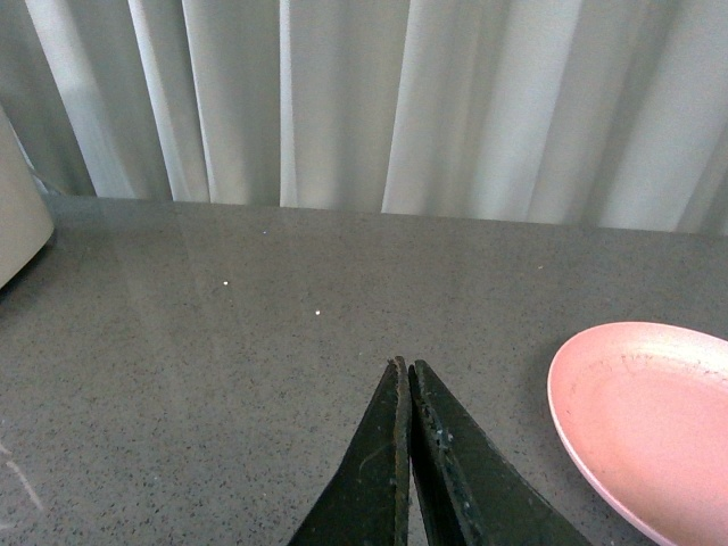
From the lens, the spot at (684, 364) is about 40.8 centimeters away.
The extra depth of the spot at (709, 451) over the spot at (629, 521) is 6.1 centimeters.
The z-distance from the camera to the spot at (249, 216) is 68.1 centimeters.
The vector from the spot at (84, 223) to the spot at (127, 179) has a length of 9.3 centimeters.
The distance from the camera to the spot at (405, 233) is 63.2 centimeters.
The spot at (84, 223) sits 66.0 centimeters from the camera.
